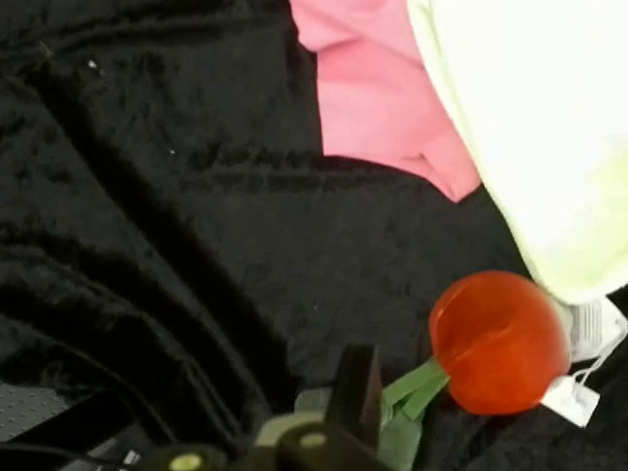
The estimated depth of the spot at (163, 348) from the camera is 48.8 cm.
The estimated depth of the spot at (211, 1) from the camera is 45.1 cm.
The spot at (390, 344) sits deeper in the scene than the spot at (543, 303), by 8.3 cm.
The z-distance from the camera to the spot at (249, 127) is 45.6 cm.
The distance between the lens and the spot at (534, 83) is 34.5 cm.
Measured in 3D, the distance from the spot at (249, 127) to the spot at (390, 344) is 16.0 cm.
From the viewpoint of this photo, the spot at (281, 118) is 44.8 cm away.
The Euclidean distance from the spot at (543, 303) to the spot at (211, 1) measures 26.6 cm.
